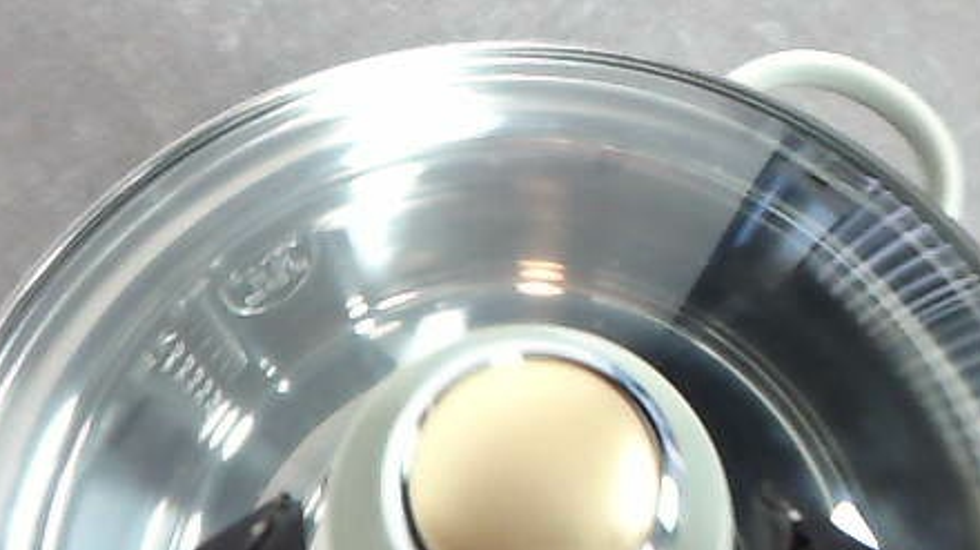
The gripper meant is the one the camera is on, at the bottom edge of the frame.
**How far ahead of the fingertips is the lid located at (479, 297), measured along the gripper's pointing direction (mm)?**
161 millimetres

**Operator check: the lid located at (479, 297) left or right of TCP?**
Left

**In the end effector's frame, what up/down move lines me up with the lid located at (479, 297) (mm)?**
Down by 24 millimetres

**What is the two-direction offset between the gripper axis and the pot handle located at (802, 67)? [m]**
Right by 0.07 metres, up by 0.04 metres

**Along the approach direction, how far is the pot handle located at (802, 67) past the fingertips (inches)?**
6 inches

